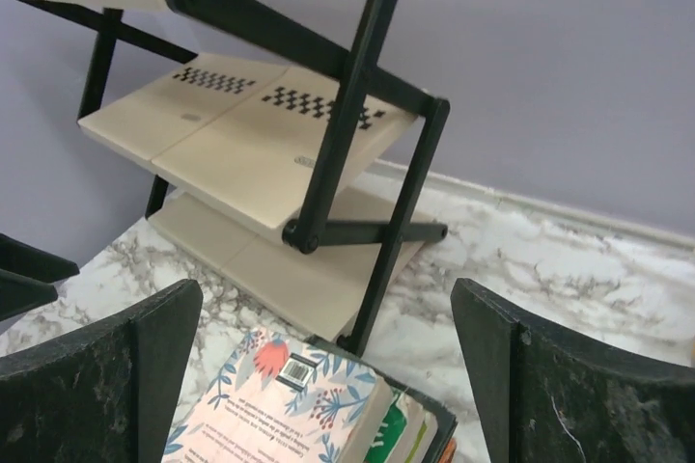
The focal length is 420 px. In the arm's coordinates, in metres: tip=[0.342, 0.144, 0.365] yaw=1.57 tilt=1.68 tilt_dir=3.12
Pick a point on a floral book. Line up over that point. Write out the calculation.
Floral book: pixel (292, 405)
Going straight down, the gripper lands at: (391, 450)
Offset right in the picture ≈ -0.062 m
Offset up in the picture ≈ 0.029 m
Picture right, in the arm's axes = (cos(yaw), sin(yaw)) = (cos(1.57), sin(1.57)) = (0.001, 1.000)
Picture up, in the arm's axes = (-sin(yaw), cos(yaw)) = (-1.000, 0.001)
Move = offset right * picture right + offset up * picture up = -0.062 * (0.001, 1.000) + 0.029 * (-1.000, 0.001) = (-0.029, -0.062) m
New position = tip + move = (0.342, 0.144) + (-0.029, -0.062) = (0.313, 0.082) m
Distance to move = sqrt((-0.029)^2 + (-0.062)^2) = 0.068 m
Lined up already (within 0.02 m)? 0.068 >= 0.02, so no
